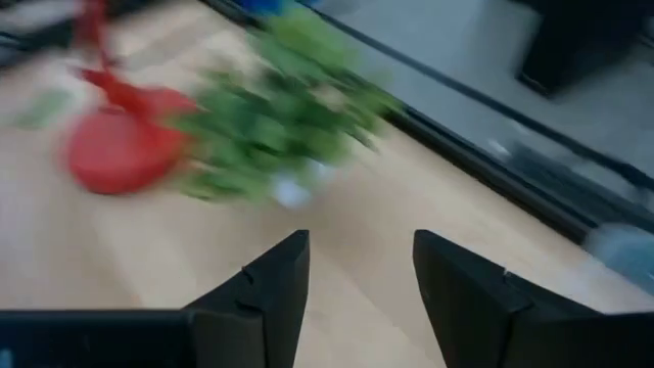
To line the gripper up with the plant, it needs to move 40 millimetres left.
Measured in the wrist cam image, the plant's vertical distance from the end effector's aim line is 24 millimetres up.
Along the tool axis, the plant sits beyond the tool tip by 108 millimetres.
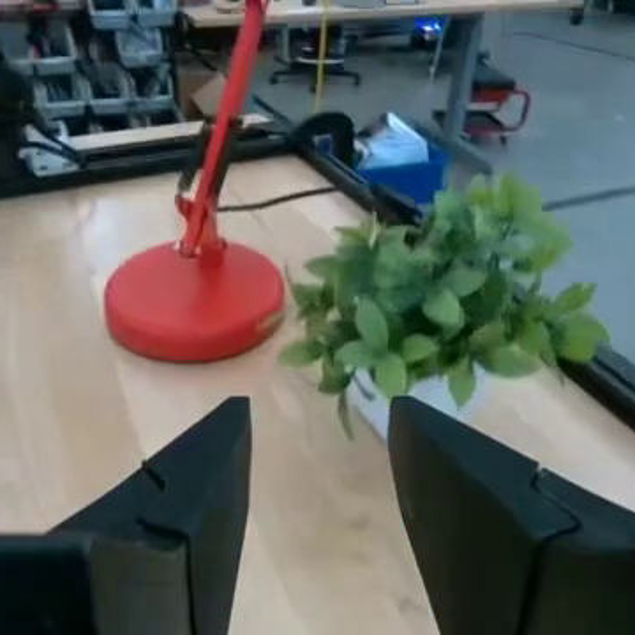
To line the gripper up with the plant, it needs to move 64 millimetres right.
Along the tool axis, the plant sits beyond the tool tip by 152 millimetres.
